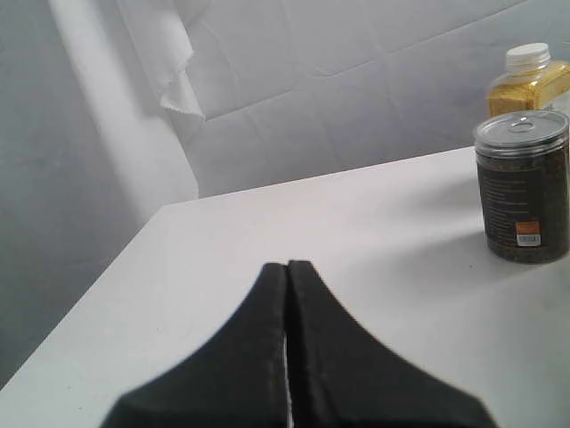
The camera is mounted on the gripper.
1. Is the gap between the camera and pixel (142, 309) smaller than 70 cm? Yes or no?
yes
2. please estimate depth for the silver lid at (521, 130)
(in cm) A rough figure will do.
36 cm
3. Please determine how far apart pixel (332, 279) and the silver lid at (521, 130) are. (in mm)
223 mm
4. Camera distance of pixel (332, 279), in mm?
458 mm
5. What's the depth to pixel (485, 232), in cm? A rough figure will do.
42 cm
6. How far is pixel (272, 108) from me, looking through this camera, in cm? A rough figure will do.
83 cm
